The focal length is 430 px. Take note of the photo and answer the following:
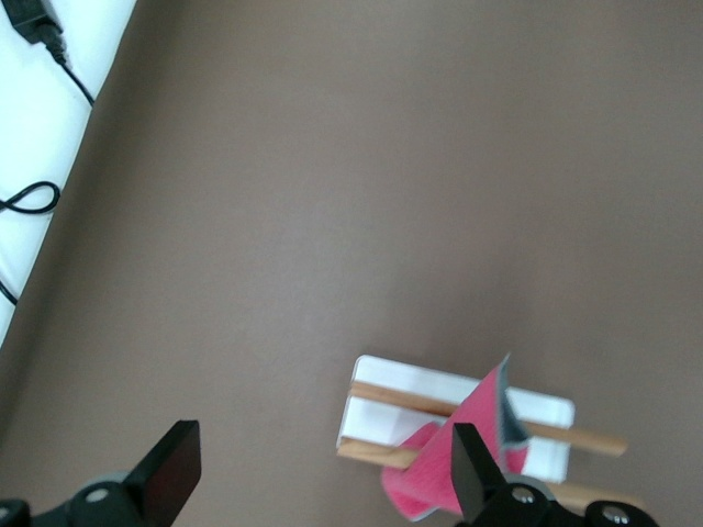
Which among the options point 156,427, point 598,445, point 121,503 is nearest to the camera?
point 121,503

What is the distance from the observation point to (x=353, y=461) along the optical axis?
444 millimetres

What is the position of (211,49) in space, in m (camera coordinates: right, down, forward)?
(-0.178, -0.271, 0.524)

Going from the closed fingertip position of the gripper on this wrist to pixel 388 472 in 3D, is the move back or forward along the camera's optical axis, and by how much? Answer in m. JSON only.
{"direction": "forward", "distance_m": 0.199}

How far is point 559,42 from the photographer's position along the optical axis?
1.726 feet

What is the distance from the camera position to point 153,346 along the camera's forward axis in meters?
0.464

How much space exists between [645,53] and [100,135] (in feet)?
2.176

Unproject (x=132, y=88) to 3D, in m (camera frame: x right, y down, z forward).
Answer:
(-0.269, -0.217, 0.509)

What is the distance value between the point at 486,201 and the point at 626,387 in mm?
253

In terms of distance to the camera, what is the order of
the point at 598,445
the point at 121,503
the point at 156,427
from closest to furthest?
the point at 121,503
the point at 598,445
the point at 156,427

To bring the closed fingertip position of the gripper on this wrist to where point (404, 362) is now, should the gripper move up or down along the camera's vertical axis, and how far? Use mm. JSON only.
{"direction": "down", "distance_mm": 40}

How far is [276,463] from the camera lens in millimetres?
444

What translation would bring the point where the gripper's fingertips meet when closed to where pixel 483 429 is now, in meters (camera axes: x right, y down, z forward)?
(0.094, 0.042, 0.109)

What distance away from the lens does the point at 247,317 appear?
46.9 cm

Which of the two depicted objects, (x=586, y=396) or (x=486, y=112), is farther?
(x=486, y=112)

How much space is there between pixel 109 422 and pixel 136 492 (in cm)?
41.1

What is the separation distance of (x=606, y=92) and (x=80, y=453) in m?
0.728

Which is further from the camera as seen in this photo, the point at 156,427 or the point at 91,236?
the point at 91,236

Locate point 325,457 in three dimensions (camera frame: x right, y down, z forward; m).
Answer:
(-0.031, 0.199, 0.445)

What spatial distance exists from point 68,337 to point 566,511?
1.691 feet

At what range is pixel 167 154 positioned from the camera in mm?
501

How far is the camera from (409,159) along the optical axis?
1.642 ft

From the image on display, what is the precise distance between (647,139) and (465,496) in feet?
1.769

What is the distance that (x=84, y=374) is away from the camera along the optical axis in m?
0.459

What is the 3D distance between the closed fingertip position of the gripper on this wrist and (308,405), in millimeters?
304

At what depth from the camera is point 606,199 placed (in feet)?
1.615

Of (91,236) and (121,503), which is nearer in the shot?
(121,503)
